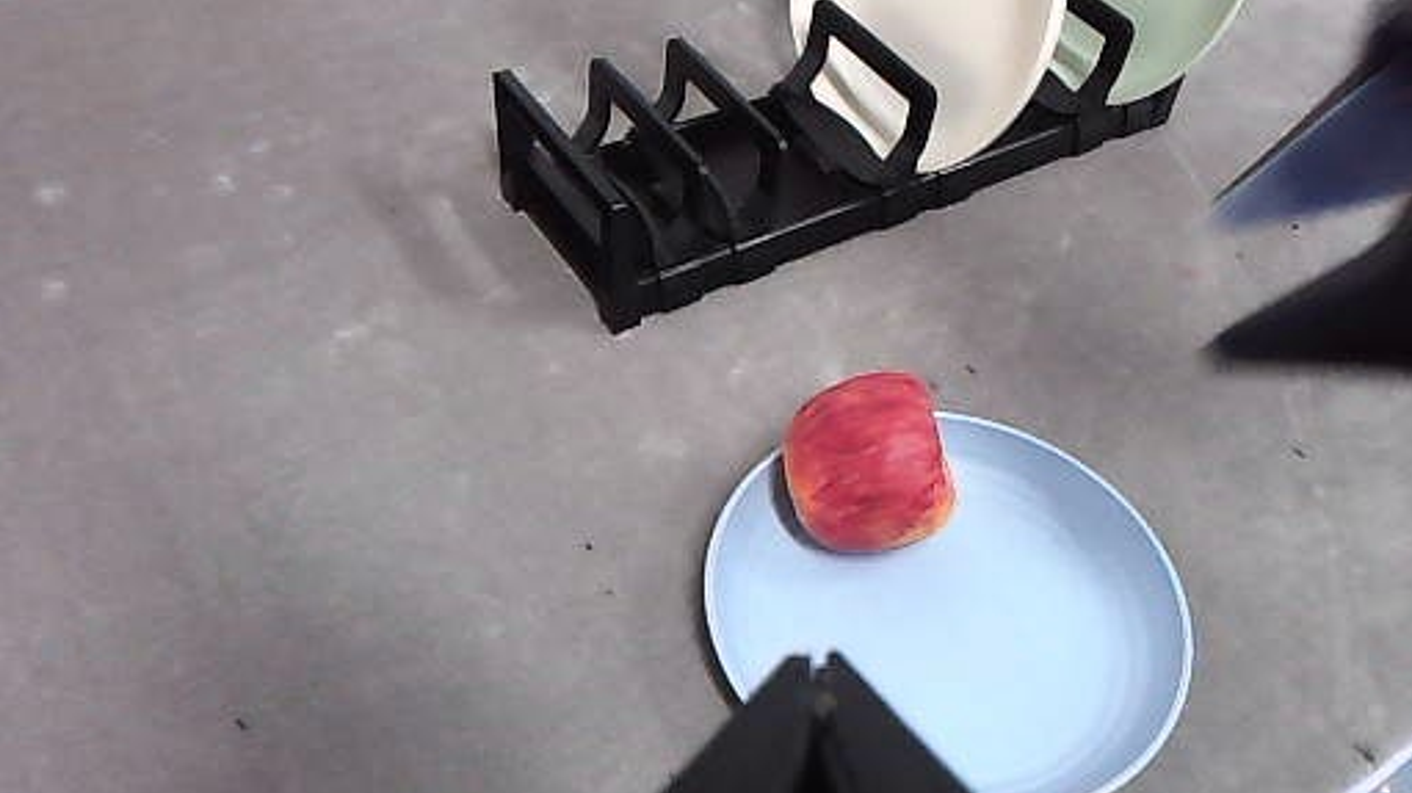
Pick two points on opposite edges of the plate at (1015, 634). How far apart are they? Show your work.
Real size ≈ 20.0 cm
Edge pixels: (729, 496), (1185, 703)
Size in pixels = sqrt((1185 - 729)^2 + (703 - 496)^2) = 501 px
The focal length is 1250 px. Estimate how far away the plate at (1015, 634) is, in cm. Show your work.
Depth = focal length * real size / size in pixels = 1250 * 20.0 / 501 = 49.9 cm
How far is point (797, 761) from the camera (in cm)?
10.5
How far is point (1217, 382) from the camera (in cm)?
63.4
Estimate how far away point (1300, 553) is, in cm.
56.6
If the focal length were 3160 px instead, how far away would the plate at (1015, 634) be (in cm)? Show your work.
Depth = focal length * real size / size in pixels = 3160 * 20.0 / 501 = 126.1 cm
